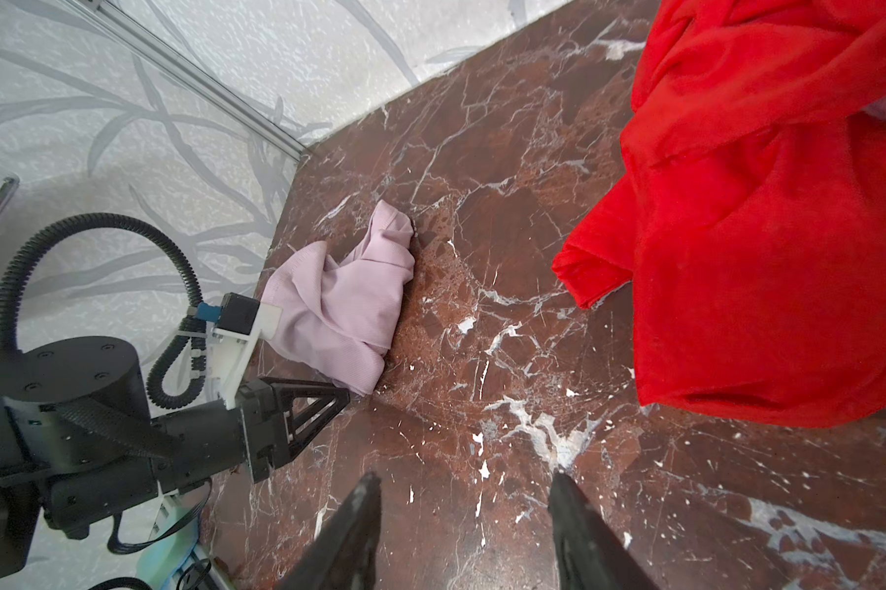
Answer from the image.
how much further does the gripper need to advance to be level with the bright red cloth located at (770, 220)
Round it. Answer in a sentence.
Depth-wise, along the approach, the bright red cloth located at (770, 220) lies in front of the fingers by 4 in.
Sideways move to line up with the bright red cloth located at (770, 220), please. Round it. Answer in a sentence.
The lateral move that lines the hand up with the bright red cloth located at (770, 220) is 6 in to the right.
